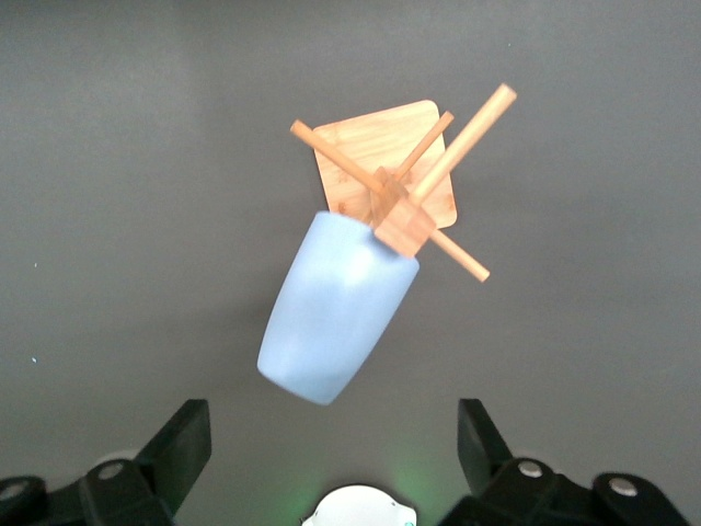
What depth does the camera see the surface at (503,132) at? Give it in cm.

Approx. 54.2 centimetres.

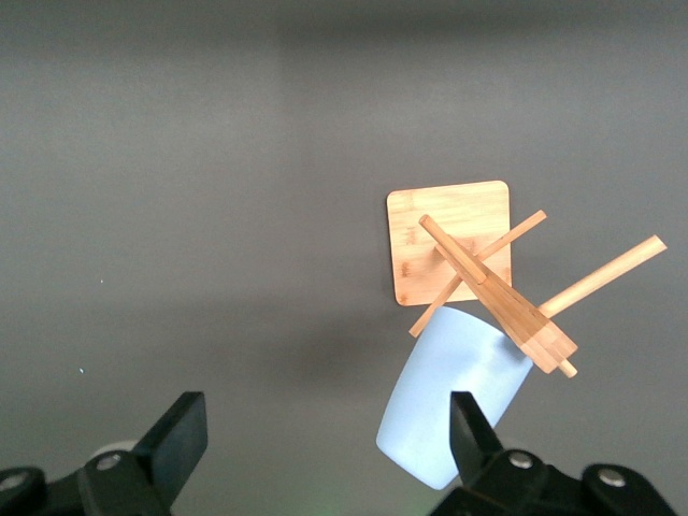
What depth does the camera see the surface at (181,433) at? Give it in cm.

Approx. 13.0 centimetres.

